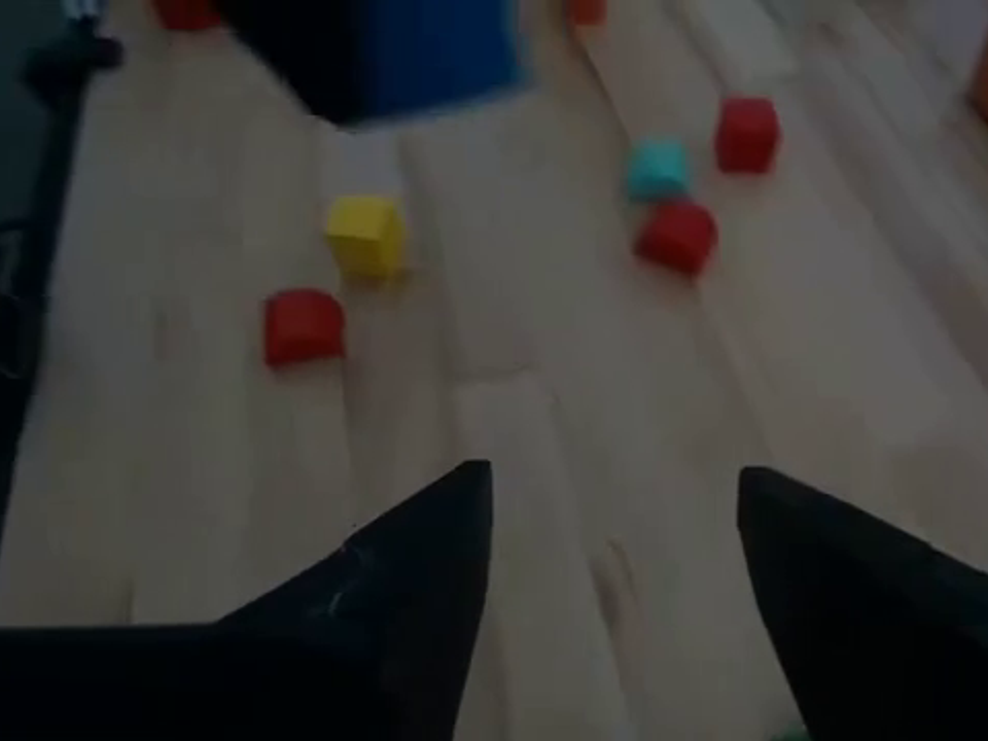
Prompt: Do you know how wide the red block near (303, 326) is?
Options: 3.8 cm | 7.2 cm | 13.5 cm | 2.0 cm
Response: 3.8 cm

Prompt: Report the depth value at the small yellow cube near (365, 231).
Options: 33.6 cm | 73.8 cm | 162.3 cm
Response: 33.6 cm

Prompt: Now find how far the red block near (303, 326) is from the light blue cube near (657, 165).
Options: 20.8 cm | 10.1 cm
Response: 20.8 cm

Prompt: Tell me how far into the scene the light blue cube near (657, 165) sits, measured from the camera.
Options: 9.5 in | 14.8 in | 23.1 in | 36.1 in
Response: 14.8 in

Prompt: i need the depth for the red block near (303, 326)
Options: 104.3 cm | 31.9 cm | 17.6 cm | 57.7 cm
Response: 31.9 cm

